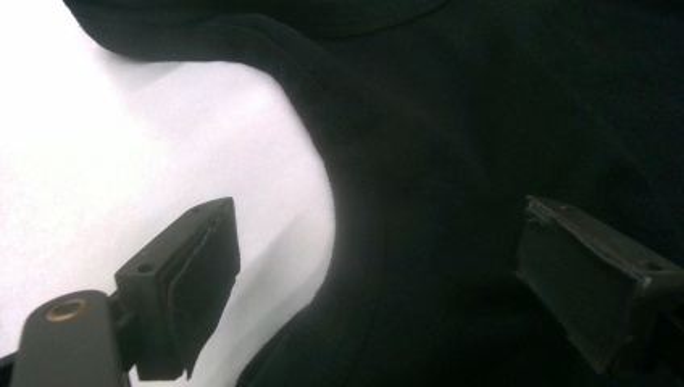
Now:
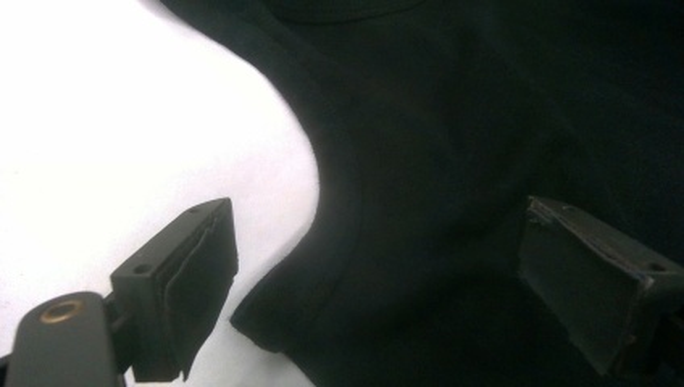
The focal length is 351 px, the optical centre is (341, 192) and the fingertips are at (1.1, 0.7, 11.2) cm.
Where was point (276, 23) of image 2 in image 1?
[283, 28]
